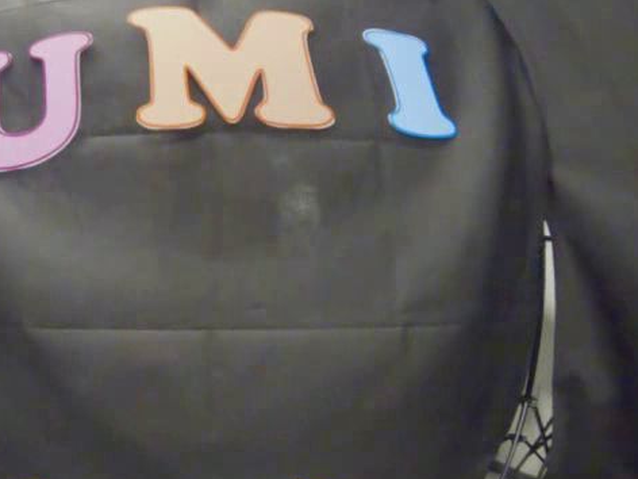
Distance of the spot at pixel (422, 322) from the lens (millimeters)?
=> Maybe 790 millimeters.
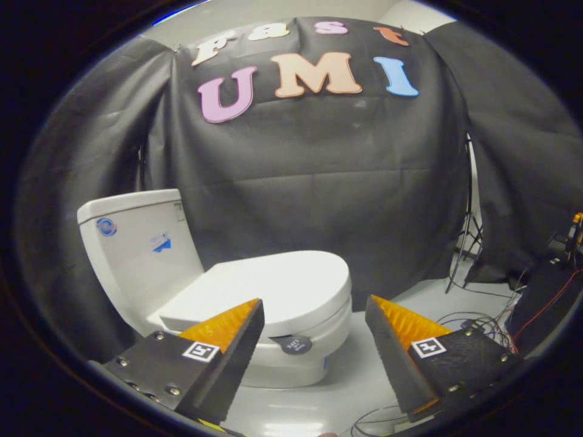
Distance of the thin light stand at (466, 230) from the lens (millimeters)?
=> Maybe 730 millimeters.
